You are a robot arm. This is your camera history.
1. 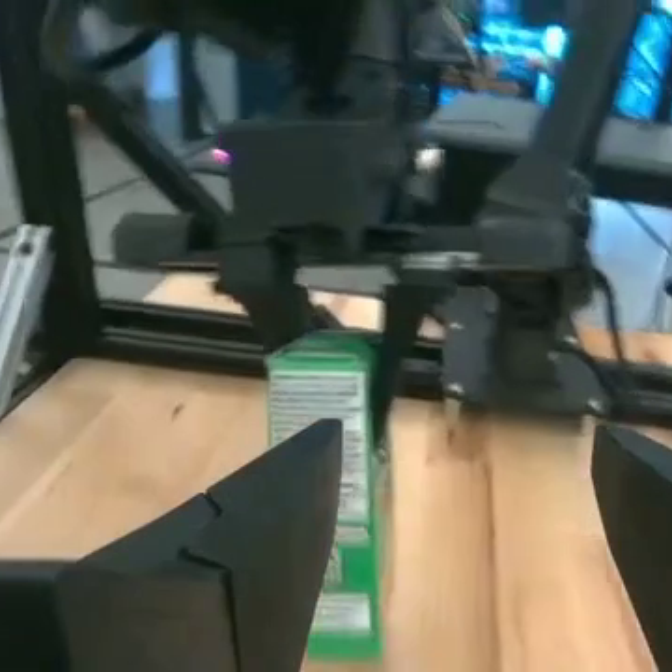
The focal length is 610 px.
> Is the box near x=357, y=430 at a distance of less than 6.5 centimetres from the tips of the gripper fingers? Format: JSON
{"value": false}
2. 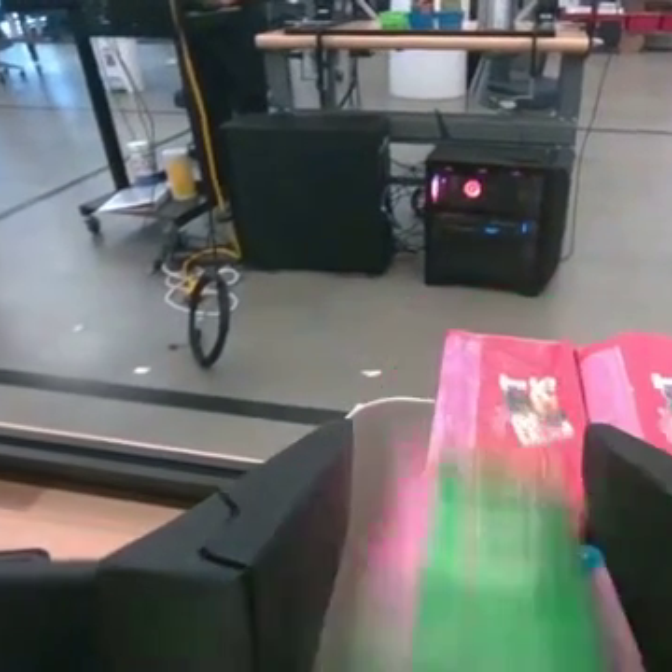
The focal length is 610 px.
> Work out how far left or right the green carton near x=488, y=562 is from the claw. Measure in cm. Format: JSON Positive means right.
{"right_cm": 0.3}
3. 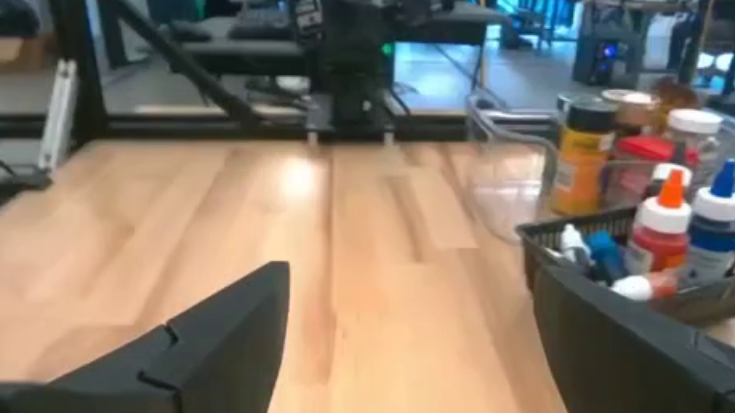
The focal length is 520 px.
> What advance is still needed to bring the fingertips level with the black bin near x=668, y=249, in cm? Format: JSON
{"value_cm": 20.4}
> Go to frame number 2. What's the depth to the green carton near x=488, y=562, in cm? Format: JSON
{"value_cm": 12.4}
